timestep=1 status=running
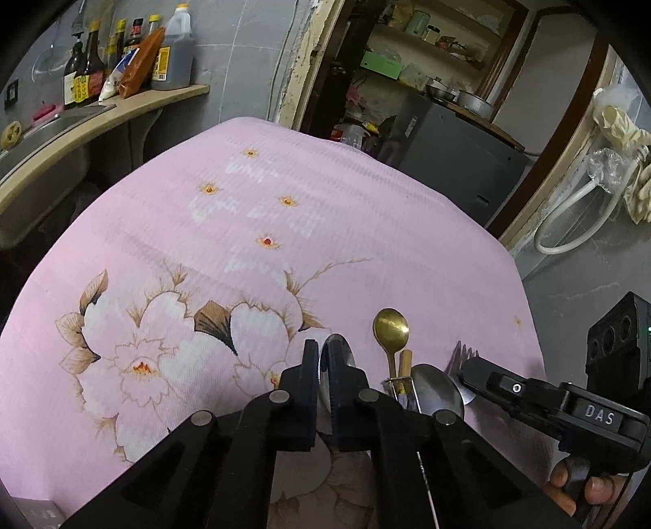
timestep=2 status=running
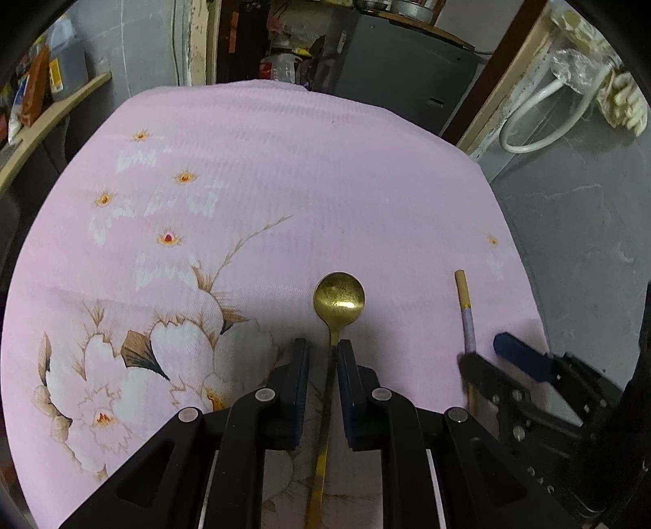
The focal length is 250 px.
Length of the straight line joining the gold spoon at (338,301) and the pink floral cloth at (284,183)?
about 8.9 cm
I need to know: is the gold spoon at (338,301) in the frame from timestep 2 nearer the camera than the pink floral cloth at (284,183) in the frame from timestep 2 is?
yep
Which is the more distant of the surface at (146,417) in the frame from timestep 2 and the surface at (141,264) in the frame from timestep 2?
the surface at (141,264) in the frame from timestep 2
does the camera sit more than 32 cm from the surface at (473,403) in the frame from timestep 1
nope
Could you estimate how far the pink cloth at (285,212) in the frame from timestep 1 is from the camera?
about 18.8 cm
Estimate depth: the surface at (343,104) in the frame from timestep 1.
about 112.5 cm
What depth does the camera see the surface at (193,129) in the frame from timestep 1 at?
about 53.6 cm
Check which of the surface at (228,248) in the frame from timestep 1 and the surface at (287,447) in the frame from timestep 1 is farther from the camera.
the surface at (228,248) in the frame from timestep 1
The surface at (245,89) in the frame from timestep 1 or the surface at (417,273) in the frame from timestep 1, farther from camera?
the surface at (245,89) in the frame from timestep 1
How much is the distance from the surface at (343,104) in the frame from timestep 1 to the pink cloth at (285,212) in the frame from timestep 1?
about 133.1 cm
